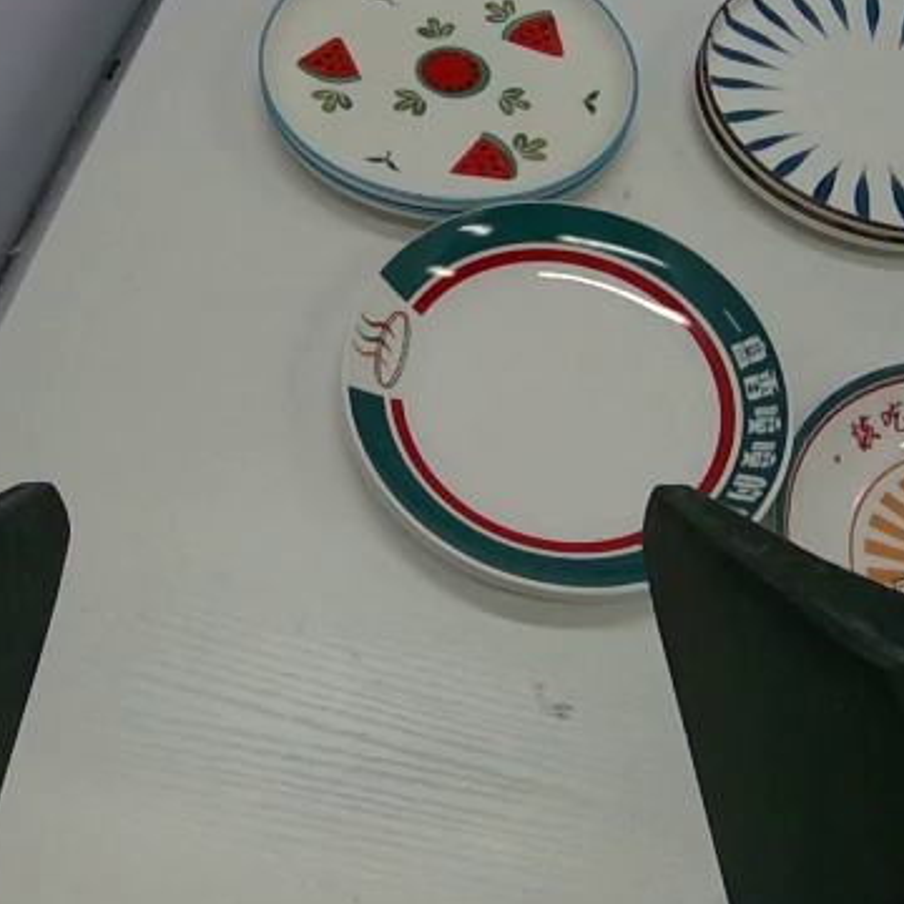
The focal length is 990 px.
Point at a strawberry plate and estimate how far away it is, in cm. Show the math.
Position in the image: (443, 76)
Edges: (262, 77), (636, 77)
Size in pixels = 636 - 262 = 374 px
Physical size: about 20.4 cm
Distance from the camera = focal length * physical size / size in pixels = 990 * 20.4 / 374 = 54.0 cm
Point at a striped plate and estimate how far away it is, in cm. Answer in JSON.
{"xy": [895, 119], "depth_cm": 54.0}
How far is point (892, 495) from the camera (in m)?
0.436
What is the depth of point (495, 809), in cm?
36.6
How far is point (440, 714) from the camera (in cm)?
38.3
